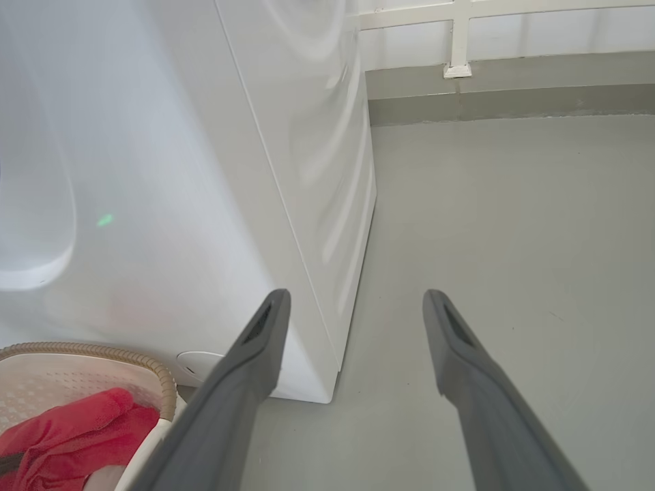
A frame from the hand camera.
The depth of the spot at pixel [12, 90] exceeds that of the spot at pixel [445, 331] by 10.4 cm.
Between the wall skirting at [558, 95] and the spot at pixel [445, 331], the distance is 100.6 cm.
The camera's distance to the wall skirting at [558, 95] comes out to 83.2 cm.
